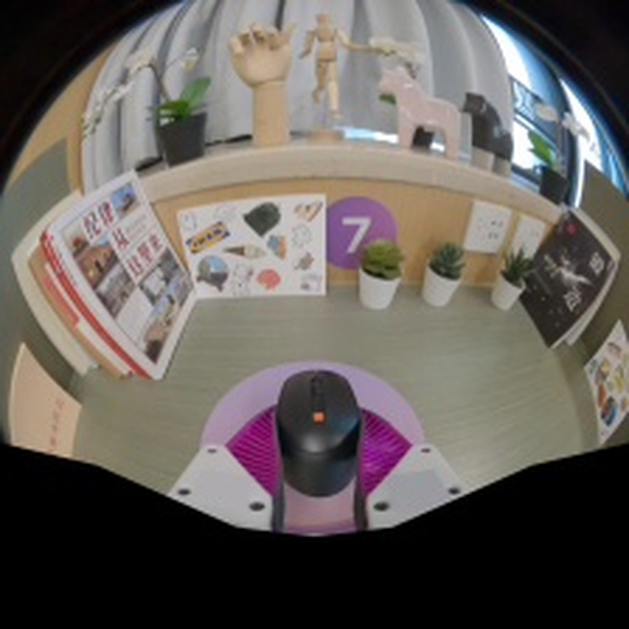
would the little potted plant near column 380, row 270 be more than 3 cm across yes
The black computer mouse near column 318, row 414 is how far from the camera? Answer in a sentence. The range from the camera to the black computer mouse near column 318, row 414 is 12 cm.
